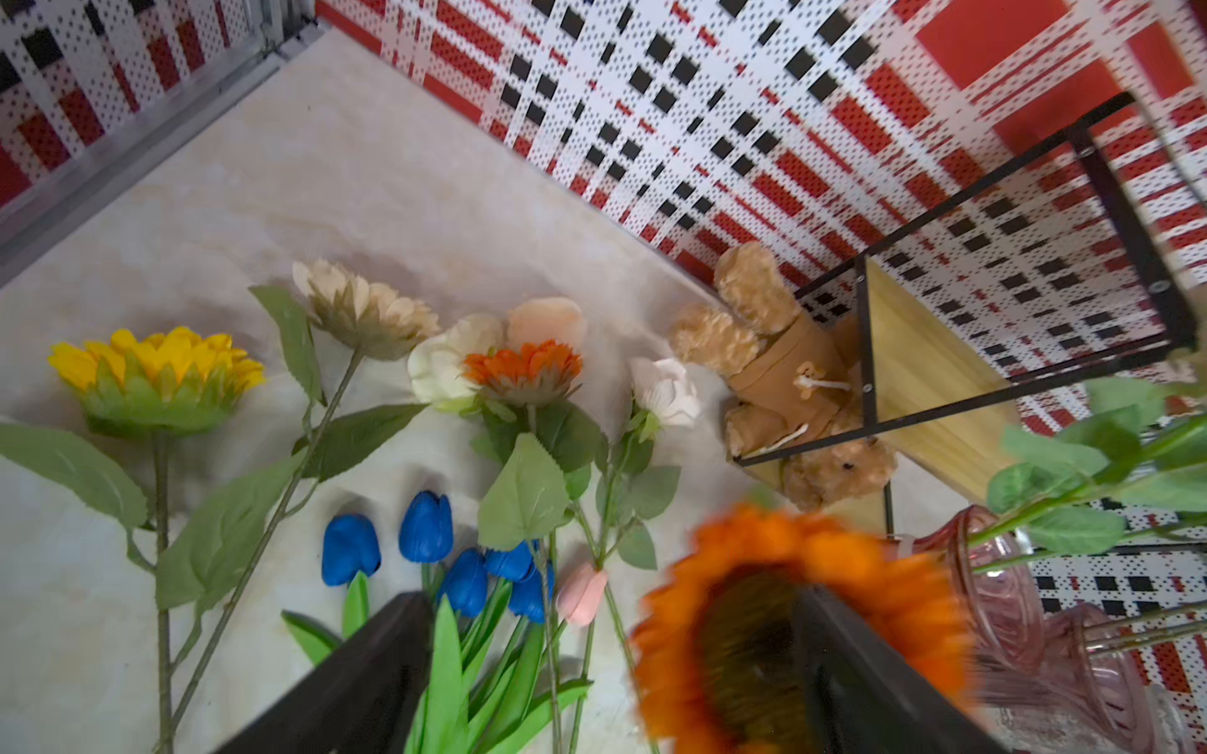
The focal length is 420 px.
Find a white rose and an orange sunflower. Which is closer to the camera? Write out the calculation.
White rose: pixel (664, 391), depth ≈ 41.3 cm
Orange sunflower: pixel (534, 375), depth ≈ 31.0 cm
Comparison: 31.0 < 41.3
Answer: orange sunflower
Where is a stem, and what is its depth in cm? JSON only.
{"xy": [278, 514], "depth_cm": 26.3}
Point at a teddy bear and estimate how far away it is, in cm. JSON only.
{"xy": [781, 365], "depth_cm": 46.0}
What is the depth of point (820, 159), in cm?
45.1
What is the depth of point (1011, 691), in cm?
36.6
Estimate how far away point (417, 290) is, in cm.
38.0
